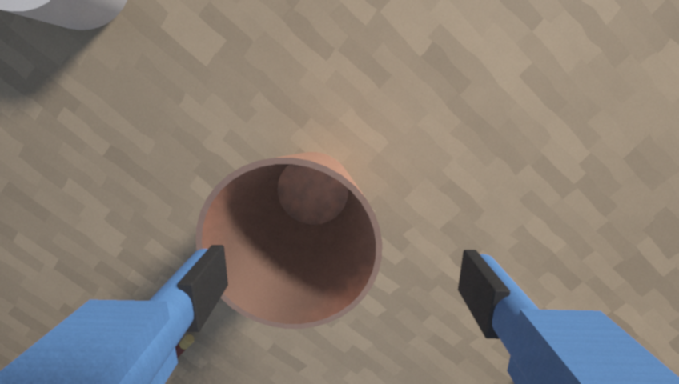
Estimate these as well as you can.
Q1. How far are the tips of the gripper jaws from the cup at x=293, y=240?
A1. The distance from the fingertips to the cup at x=293, y=240 is 4.2 inches.

Q2. The spot at x=390, y=90 left of the gripper?
A2. no

Q3. does the spot at x=362, y=154 fall within 8 inches of gripper tips
A3. yes

